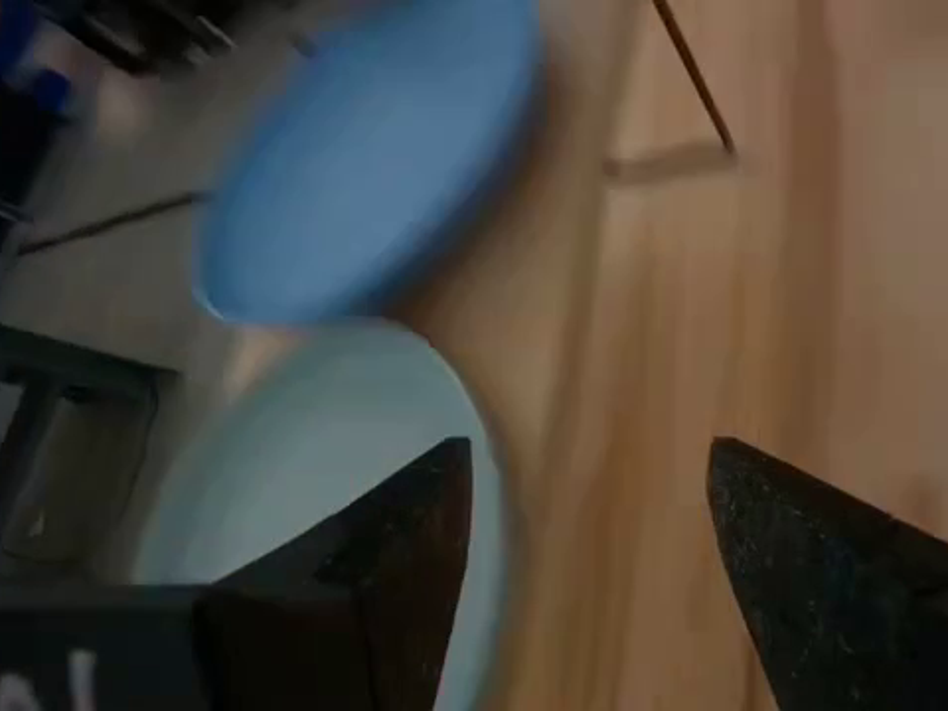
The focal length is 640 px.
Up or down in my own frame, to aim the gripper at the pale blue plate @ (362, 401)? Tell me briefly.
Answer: Go down.
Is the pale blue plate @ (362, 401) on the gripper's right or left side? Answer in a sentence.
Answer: To center on the pale blue plate @ (362, 401), the arm must translate left.
